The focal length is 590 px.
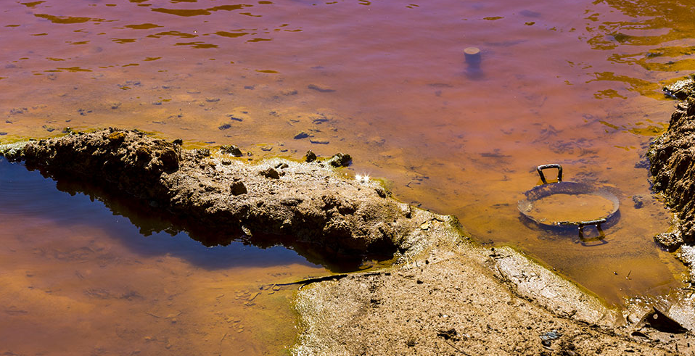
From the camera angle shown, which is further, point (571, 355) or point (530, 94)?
point (530, 94)

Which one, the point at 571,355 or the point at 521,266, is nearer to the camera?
the point at 571,355

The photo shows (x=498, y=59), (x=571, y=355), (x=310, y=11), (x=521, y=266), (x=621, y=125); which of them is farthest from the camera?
(x=310, y=11)

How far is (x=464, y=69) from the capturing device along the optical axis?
22.5ft

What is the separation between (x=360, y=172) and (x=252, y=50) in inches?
123

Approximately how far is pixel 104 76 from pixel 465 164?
4.20 metres

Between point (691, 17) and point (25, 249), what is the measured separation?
8312mm

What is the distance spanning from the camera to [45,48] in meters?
7.29

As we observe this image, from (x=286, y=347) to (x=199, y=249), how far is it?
117cm

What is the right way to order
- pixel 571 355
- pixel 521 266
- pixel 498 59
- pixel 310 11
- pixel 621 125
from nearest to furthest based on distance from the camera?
1. pixel 571 355
2. pixel 521 266
3. pixel 621 125
4. pixel 498 59
5. pixel 310 11

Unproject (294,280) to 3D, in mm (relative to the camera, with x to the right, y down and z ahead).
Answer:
(-337, 653, 3746)

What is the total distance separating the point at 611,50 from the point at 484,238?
429 cm

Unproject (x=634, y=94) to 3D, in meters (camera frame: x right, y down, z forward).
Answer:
(2.99, -0.87, 6.21)

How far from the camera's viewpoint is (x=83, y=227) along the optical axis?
14.1 ft

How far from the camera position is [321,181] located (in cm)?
444

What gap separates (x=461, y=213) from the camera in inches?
173

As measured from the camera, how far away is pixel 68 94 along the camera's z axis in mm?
6182

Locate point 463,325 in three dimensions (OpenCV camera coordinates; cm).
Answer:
(63, 80, 321)

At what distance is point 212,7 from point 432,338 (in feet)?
21.8

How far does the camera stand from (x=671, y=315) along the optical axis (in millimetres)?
3368

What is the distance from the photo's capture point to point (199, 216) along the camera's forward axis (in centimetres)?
421

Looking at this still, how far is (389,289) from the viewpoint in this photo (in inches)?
138

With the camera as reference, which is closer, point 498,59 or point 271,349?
point 271,349
